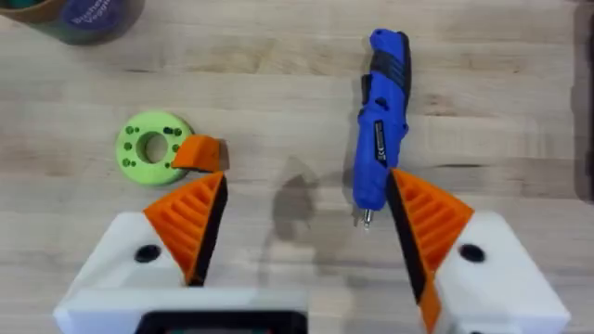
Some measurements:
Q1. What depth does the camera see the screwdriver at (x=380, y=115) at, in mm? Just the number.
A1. 362

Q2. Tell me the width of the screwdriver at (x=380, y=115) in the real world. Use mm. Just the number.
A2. 55

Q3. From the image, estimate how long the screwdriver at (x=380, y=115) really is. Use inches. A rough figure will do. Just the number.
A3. 8

